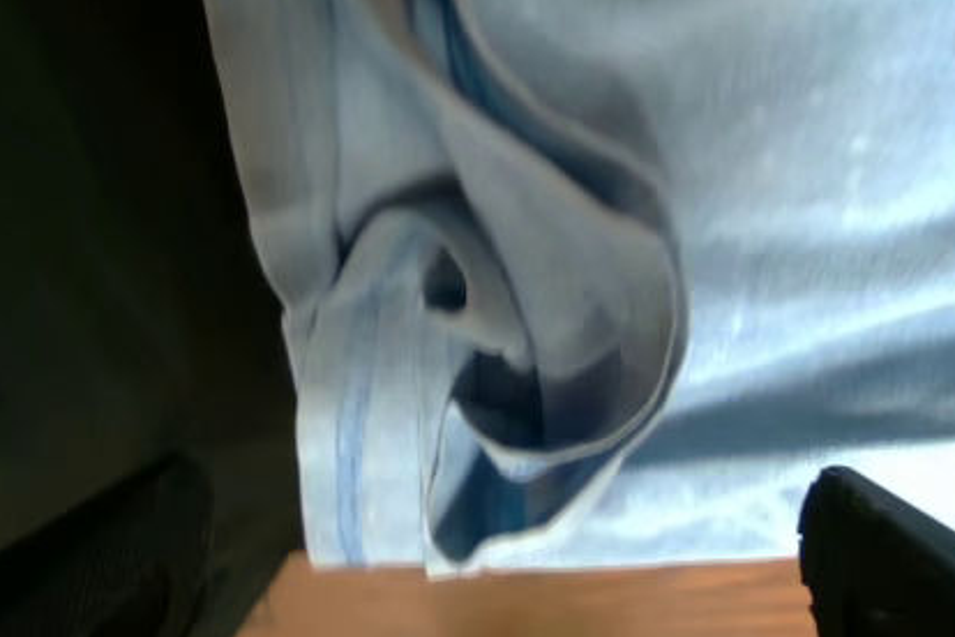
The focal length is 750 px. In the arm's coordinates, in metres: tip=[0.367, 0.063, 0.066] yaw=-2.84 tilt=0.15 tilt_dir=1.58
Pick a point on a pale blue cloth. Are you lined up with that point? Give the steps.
Pale blue cloth: pixel (568, 155)
Spot straight below the gripper: (520, 267)
Error right in the picture ≈ 0.007 m
Error up in the picture ≈ 0.021 m
Picture right, in the arm's axes = (cos(yaw), sin(yaw)) = (cos(-2.84), sin(-2.84)) = (-0.955, -0.297)
Picture up, in the arm's axes = (-sin(yaw), cos(yaw)) = (0.297, -0.955)
Move = error right × picture right + error up × picture up = 0.007 × (-0.955, -0.297) + 0.021 × (0.297, -0.955) = (0.000, -0.022) m
Target = tip + move = (0.367, 0.063) + (0.000, -0.022) = (0.367, 0.041) m
Distance to move = √(0.000² + (-0.022)²) = 0.022 m
Lined up (within 0.02 m)? 0.022 ≥ 0.02, so no
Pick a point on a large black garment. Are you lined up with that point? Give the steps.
Large black garment: pixel (26, 315)
Spot straight below the gripper: (520, 267)
Error right in the picture ≈ -0.102 m
Error up in the picture ≈ -0.021 m
Picture right, in the arm's axes = (cos(yaw), sin(yaw)) = (cos(-2.84), sin(-2.84)) = (-0.955, -0.297)
Picture up, in the arm's axes = (-sin(yaw), cos(yaw)) = (0.297, -0.955)
Move = error right × picture right + error up × picture up = -0.102 × (-0.955, -0.297) + (-0.021) × (0.297, -0.955) = (0.091, 0.050) m
Target = tip + move = (0.367, 0.063) + (0.091, 0.050) = (0.458, 0.113) m
Distance to move = √(0.091² + 0.050²) = 0.104 m
Lined up (within 0.02 m)? 0.104 ≥ 0.02, so no
